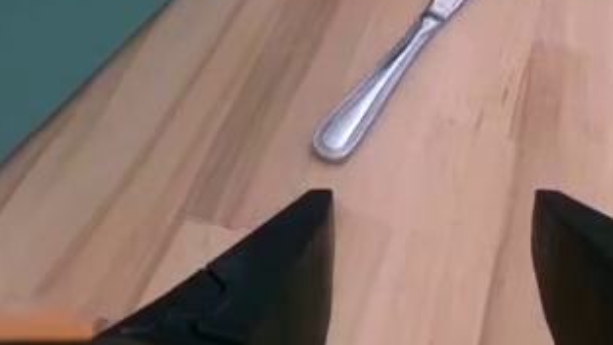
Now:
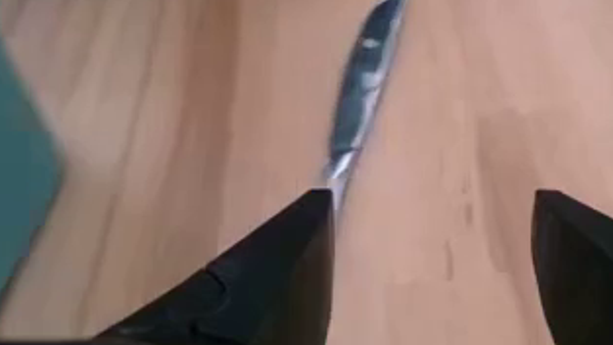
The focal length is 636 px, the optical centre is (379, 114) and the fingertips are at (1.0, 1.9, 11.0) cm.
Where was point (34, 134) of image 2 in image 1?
out of view
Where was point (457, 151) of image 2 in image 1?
[513, 53]
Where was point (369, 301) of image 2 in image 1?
[418, 116]
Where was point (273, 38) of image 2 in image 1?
out of view
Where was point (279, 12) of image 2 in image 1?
out of view
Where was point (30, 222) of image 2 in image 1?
out of view
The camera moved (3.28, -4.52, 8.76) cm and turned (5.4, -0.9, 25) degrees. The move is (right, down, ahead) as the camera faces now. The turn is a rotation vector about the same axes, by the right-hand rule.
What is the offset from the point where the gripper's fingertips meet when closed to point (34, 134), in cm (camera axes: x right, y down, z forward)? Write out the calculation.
Match in image 1: out of view, so can't triangulate
Estimated depth ≈ 25.6 cm
Right of the camera = (x − centre x) × depth / focal length = (34 − 379) × 25.6 / 636 = -13.9 cm
Down from the camera = (y − centre y) × depth / focal length = (134 − 114) × 25.6 / 636 = 0.8 cm
From the fingertips = (right, down, depth) − fingertips = (-13.9, 0.8, 25.6) − (1.0, 1.9, 11.0) = (-14.9, -1.1, 14.6) cm
Between the fingers? no
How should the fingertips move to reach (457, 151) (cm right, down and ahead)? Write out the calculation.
Match in image 1: (513, 53)
Lens distortion: small
Corrected for the turn = (513, 53) rotated by (-5.4, 0.9, -25) degrees = (497, 58)
Disparity in y = 58 − 151 = -93 px
Pixels from centre = 58 − 114 = -56 px
Depth = (focal length × move down − pixels from centre × move ahead) / disparity = (636 × (-4.52) − (-56) × 8.76) / (-93) = (-2874.72 − (-490.56)) / (-93) = -2384.16 / (-93) = 25.6 cm
Right of the camera = (x − centre x) × depth / focal length = (457 − 379) × 25.6 / 636 = 3.1 cm
Down from the camera = (y − centre y) × depth / focal length = (151 − 114) × 25.6 / 636 = 1.5 cm
From the fingertips = (right, down, depth) − fingertips = (3.1, 1.5, 25.6) − (1.0, 1.9, 11.0) = (2.1, -0.4, 14.6) cm
Between the fingers? no
